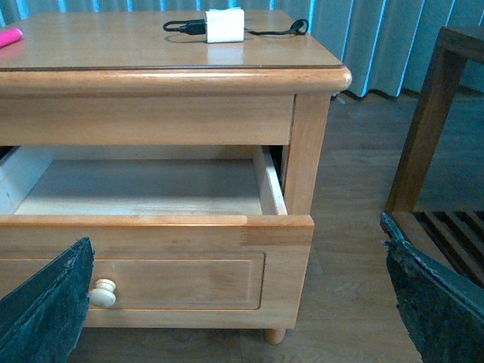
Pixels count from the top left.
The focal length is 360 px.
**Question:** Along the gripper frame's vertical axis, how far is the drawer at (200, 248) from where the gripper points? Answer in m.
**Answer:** 0.150 m down

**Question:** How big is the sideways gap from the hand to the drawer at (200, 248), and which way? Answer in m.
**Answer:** 0.012 m to the left

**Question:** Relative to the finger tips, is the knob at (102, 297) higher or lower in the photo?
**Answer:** lower

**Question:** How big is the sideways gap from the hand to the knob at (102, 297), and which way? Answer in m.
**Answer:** 0.100 m to the left

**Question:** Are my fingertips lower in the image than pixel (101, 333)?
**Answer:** no

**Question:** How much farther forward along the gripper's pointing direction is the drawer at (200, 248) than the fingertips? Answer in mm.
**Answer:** 161 mm

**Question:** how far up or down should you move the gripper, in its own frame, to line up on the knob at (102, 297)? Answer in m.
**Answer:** 0.193 m down

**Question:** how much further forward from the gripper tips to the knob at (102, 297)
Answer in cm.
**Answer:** 14.3 cm

